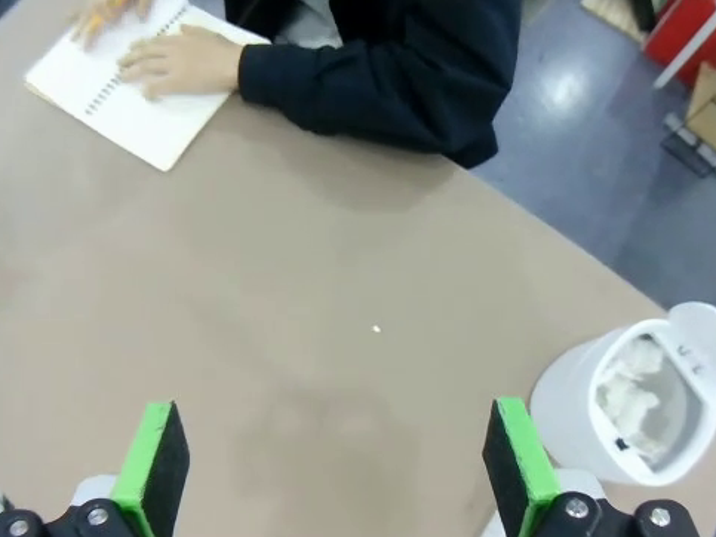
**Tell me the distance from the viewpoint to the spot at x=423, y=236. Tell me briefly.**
About 57.1 cm from the camera.

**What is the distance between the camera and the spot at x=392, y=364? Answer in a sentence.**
It's about 52.9 cm away.

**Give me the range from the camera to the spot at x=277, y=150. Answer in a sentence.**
The spot at x=277, y=150 sits about 59.0 cm away.

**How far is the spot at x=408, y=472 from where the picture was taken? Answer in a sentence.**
The camera is 49.9 cm from the spot at x=408, y=472.

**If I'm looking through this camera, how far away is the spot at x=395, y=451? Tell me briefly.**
Depth: 50.4 cm.

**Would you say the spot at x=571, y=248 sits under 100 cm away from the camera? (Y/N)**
Y

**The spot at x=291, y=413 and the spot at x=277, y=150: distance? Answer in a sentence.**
It comes to 28.3 cm.

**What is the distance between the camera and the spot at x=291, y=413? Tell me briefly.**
Close to 51.0 cm.

